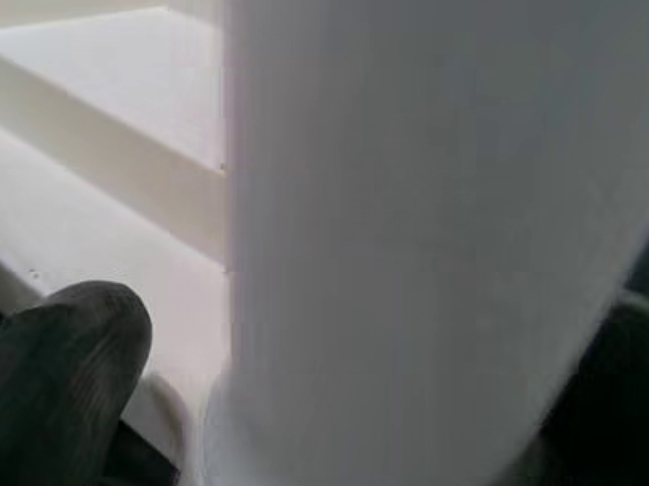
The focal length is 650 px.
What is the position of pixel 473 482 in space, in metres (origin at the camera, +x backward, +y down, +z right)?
(-0.068, 0.025, 0.015)

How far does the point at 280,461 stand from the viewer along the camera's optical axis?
0.071 meters

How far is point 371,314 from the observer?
55 mm

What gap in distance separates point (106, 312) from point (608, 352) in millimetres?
56

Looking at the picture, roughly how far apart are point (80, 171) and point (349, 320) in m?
0.128

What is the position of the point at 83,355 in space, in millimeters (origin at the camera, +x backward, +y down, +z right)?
(-69, 12, -26)

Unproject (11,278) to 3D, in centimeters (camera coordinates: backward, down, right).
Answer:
(-13.3, 0.8, -6.7)

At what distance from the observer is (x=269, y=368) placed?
0.214ft

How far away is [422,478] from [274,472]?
17 millimetres

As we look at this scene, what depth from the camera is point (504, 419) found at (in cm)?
6.4

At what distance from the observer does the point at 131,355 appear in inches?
3.15

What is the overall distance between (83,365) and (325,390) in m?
0.027

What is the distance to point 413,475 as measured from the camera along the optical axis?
0.216ft

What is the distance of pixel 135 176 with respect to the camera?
15.4cm

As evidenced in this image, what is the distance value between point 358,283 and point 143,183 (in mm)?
109

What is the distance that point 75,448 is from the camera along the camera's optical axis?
0.210 feet

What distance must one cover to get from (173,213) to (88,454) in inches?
3.34

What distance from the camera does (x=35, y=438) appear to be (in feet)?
0.192
